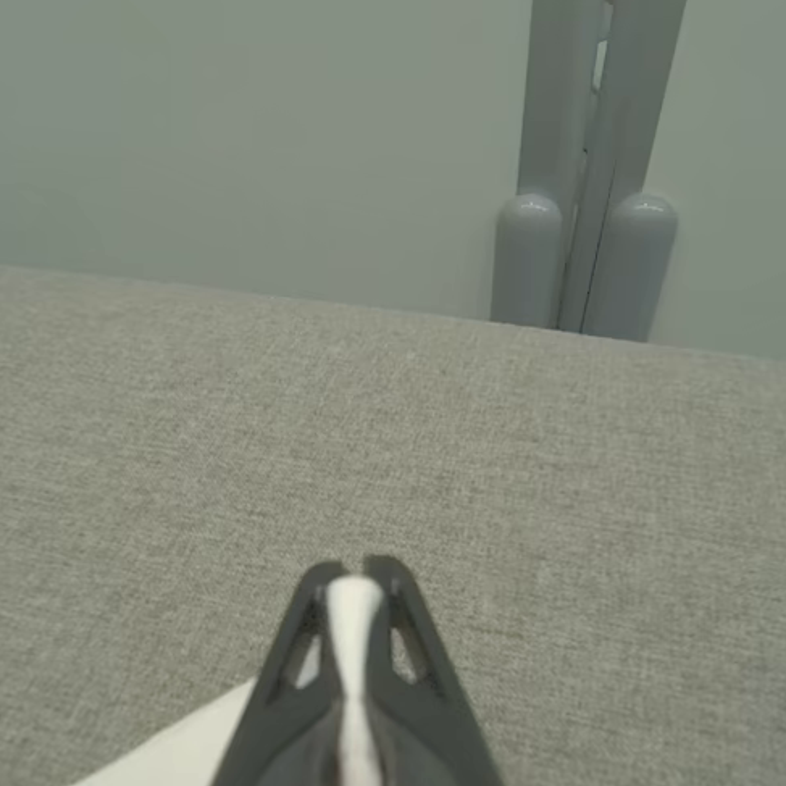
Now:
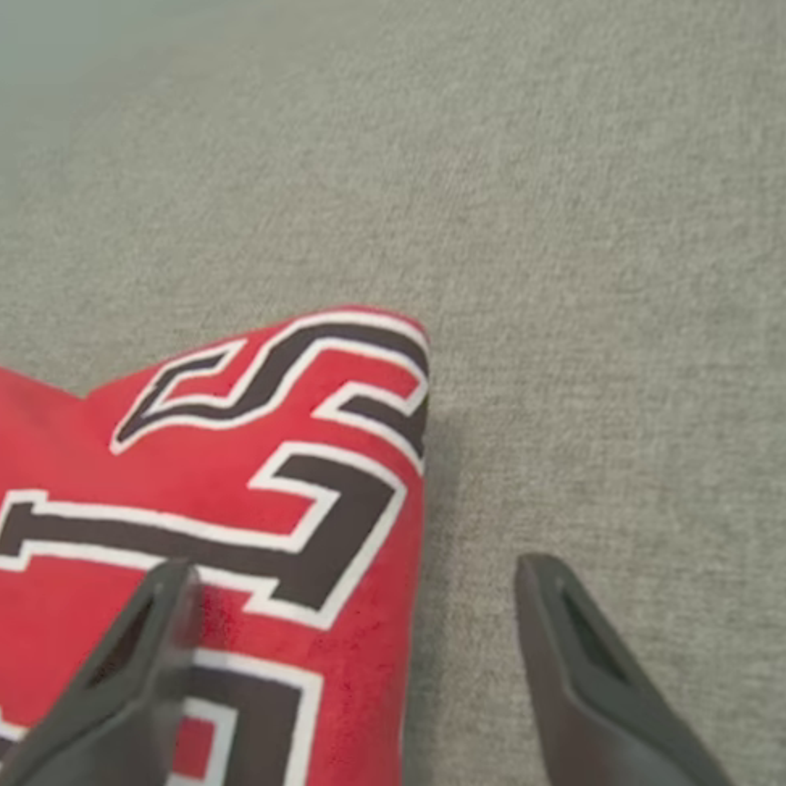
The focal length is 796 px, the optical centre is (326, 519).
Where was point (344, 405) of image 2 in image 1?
moved
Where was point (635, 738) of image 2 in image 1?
on the gripper
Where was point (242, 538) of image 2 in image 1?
moved
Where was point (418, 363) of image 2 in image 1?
moved
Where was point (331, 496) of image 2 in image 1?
moved
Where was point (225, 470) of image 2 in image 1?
moved
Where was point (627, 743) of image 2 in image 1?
on the gripper
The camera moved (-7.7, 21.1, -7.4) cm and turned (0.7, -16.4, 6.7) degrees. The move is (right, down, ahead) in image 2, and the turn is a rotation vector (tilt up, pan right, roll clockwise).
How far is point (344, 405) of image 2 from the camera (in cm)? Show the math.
Same point in image 1: it moved, so can't triangulate
Depth ≈ 11.8 cm
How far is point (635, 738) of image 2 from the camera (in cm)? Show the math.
Same point in image 1: it moves with the camera, so can't triangulate
Depth ≈ 7.7 cm
